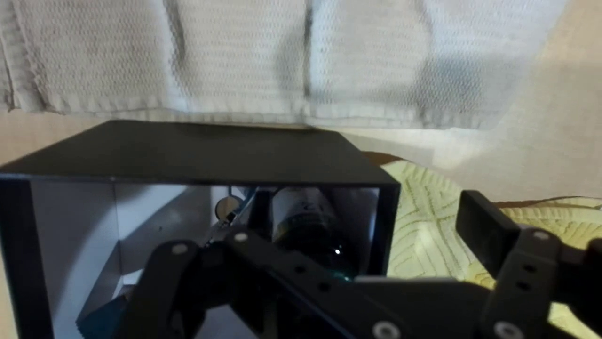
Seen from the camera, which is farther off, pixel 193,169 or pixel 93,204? pixel 93,204
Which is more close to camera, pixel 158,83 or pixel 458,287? pixel 458,287
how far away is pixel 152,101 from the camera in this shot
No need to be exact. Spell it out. twenty-one centimetres
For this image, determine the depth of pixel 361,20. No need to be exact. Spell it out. twenty-one centimetres
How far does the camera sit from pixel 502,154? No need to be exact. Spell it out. twenty-seven centimetres
